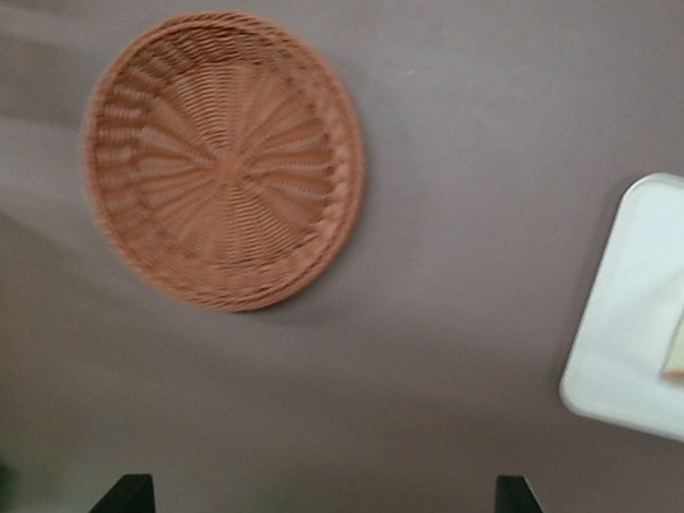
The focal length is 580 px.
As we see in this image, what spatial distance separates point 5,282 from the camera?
0.713 metres

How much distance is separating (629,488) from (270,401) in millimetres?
425

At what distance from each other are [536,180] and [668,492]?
0.386 meters

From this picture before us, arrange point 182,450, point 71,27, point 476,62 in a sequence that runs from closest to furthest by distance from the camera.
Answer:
1. point 476,62
2. point 71,27
3. point 182,450

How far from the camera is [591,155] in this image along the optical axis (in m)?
0.590

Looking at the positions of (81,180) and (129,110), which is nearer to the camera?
(129,110)

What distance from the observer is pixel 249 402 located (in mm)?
686

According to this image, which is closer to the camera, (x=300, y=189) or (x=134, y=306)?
(x=300, y=189)

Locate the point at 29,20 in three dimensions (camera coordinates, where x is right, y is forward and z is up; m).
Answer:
(-0.336, 0.663, 0.253)

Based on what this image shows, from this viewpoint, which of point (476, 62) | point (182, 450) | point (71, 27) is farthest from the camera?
point (182, 450)

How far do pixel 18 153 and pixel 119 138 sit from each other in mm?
141

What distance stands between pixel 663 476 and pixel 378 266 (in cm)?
40.1

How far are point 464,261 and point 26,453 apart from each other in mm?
599

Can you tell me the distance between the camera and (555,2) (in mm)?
577

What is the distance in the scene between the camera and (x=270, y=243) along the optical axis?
0.641 meters

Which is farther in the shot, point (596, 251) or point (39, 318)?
point (39, 318)

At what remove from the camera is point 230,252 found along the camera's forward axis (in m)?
0.650

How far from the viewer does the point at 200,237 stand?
2.141 feet

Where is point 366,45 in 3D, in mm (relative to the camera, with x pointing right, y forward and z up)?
(26, 610, 215)

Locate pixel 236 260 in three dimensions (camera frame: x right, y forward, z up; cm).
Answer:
(-11.6, 64.9, -0.5)

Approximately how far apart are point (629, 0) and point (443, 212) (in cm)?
27.0

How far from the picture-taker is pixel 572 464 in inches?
24.98

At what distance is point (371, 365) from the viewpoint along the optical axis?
65.6 cm
